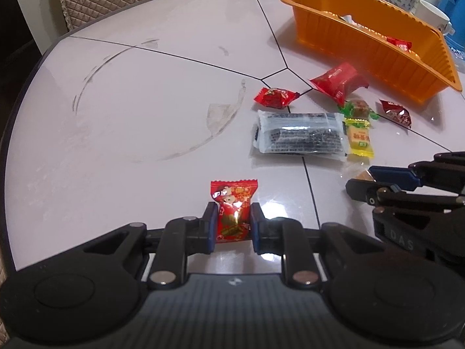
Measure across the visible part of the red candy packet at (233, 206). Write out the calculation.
True size ~ 4.0 cm
Endpoints: (233, 181), (235, 241)
Apparent size = sqrt((235 - 233)**2 + (241 - 181)**2) = 60 px
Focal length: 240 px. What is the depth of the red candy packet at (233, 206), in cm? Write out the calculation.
Distance = focal length * true size / apparent size = 240 * 4.0 / 60 = 16.0 cm
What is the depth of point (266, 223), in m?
0.105
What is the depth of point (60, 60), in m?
0.317
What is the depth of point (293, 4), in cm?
26.6
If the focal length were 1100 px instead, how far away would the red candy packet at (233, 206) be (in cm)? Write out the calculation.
Distance = focal length * true size / apparent size = 1100 * 4.0 / 60 = 73.3 cm
